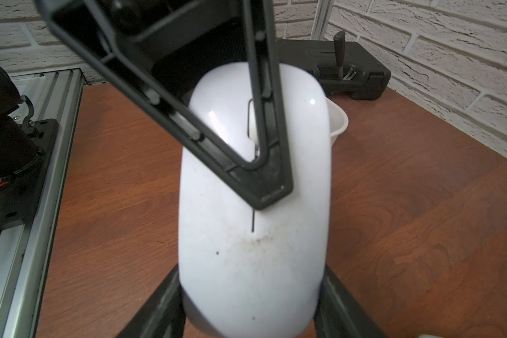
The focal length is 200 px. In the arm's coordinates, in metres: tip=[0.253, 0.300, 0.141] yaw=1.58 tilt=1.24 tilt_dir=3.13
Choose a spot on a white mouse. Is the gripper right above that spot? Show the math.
White mouse: at (251, 256)
Going straight down, the gripper lands at: (251, 274)
Offset right in the picture ~ -0.002 m
Offset up in the picture ~ -0.005 m (measured in the arm's xy plane; from this camera angle, the point appears above the landing spot)
Picture right, in the arm's axes = (cos(yaw), sin(yaw)) = (cos(1.58), sin(1.58)) = (-0.009, 1.000)
Picture up, in the arm's axes = (-sin(yaw), cos(yaw)) = (-1.000, -0.009)
Move = offset right * picture right + offset up * picture up = -0.002 * (-0.009, 1.000) + (-0.005) * (-1.000, -0.009) = (0.005, -0.002) m
Goal = tip + move = (0.253, 0.300) + (0.005, -0.002) = (0.258, 0.298) m
Distance to move = sqrt(0.005**2 + (-0.002)**2) = 0.005 m
Lined up (within 0.02 m)? 0.005 < 0.02, so yes
